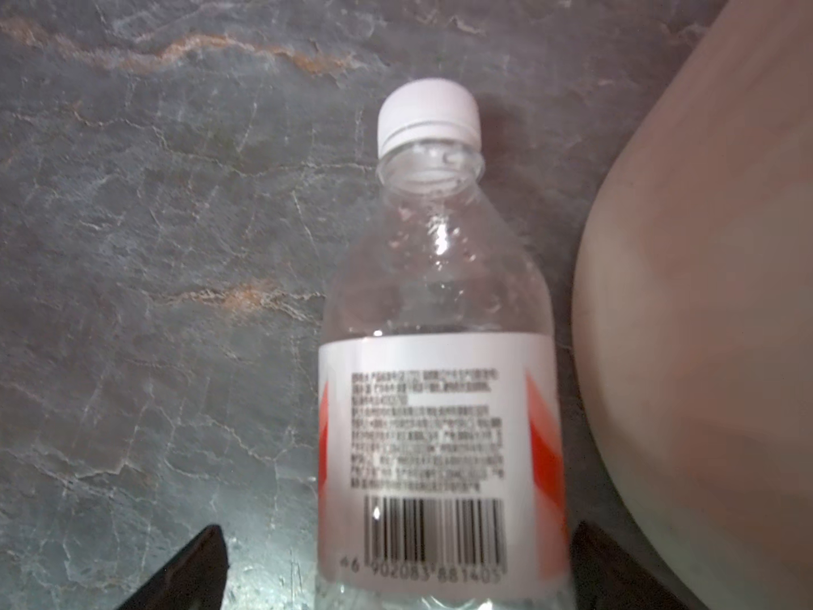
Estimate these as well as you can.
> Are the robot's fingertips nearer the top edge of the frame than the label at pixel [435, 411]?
No.
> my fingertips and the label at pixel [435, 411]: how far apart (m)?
0.038 m.
